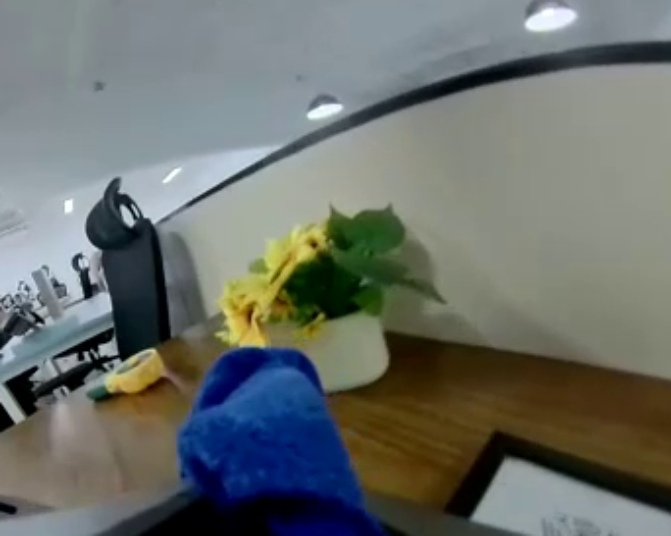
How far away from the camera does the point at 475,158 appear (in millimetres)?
288

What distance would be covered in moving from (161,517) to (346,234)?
0.267 metres

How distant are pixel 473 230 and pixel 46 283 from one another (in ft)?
6.579

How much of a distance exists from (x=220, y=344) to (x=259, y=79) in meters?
4.619

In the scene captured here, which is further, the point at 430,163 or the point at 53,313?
the point at 53,313

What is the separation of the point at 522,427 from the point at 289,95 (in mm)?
5234

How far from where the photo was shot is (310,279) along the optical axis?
0.928 ft

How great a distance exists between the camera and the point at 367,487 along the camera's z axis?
6.88 inches

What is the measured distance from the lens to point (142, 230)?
664mm

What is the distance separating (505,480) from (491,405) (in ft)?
0.284

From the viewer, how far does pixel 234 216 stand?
556 millimetres

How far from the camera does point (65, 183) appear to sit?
308.6 centimetres

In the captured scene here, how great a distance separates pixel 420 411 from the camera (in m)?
0.245

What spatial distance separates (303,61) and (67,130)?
3.310 m

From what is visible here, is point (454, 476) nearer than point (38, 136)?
Yes

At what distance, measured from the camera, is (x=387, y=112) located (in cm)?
33.2

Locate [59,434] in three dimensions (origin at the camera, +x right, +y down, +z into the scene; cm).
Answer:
(-38.5, 22.6, 25.8)

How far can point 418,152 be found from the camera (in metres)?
0.321

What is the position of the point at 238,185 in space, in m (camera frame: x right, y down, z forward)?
(-0.169, -0.155, 0.523)

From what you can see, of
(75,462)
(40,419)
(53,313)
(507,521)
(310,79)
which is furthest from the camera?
(310,79)

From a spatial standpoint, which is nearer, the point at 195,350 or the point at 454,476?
the point at 454,476

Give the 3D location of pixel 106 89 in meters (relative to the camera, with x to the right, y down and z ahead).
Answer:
(-2.545, -2.342, 2.760)

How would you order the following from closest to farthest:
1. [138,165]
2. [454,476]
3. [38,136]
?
[454,476] < [38,136] < [138,165]
